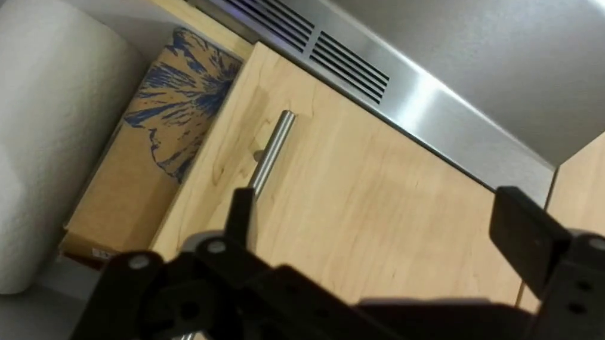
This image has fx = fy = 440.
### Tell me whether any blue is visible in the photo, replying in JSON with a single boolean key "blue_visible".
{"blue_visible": true}

### Let me know the depth of the spot at (311, 82). Measure in mm. No need to be exact. Leave out the unit.
385

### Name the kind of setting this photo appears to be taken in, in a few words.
A kitchen with wooden cabinetry

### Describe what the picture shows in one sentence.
A black gripper is in front of a light wooden drawer with a metal bar handle, and the open drawer holds a white roll and a brown cardboard box with a blue floral print, beside a stainless steel appliance with vents.

